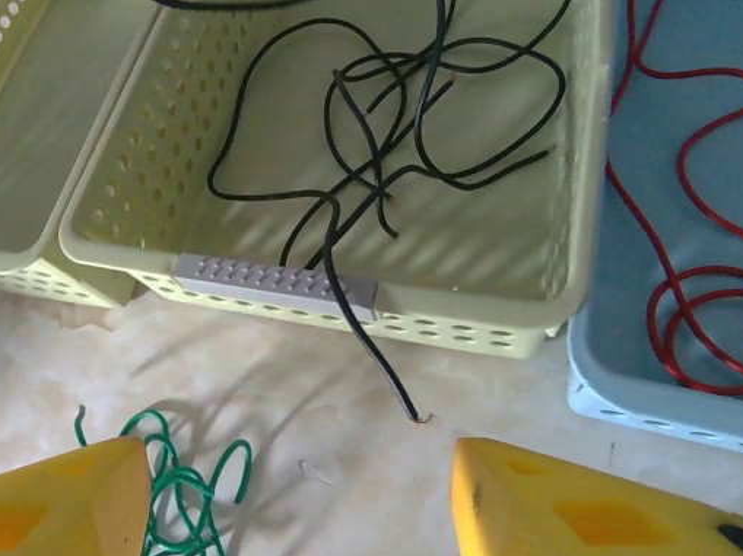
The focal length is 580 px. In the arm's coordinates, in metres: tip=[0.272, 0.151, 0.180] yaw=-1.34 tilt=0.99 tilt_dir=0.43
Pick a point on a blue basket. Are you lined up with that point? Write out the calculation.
Blue basket: at (588, 375)
Going straight down, the gripper lands at: (416, 526)
Error right in the image ≈ 0.063 m
Error up in the image ≈ 0.035 m
Image right, in the arm's axes = (cos(yaw), sin(yaw)) = (cos(-1.34), sin(-1.34)) = (0.229, -0.973)
Image up, in the arm's axes = (-sin(yaw), cos(yaw)) = (0.973, 0.229)
Move = error right · image right + error up · image up = 0.063 · (0.229, -0.973) + 0.035 · (0.973, 0.229) = (0.048, -0.053) m
Goal = tip + move = (0.272, 0.151) + (0.048, -0.053) = (0.320, 0.098) m
Length of the move = √(0.048² + (-0.053)²) = 0.072 m
Lined up (within 0.02 m)? 0.072 ≥ 0.02, so no
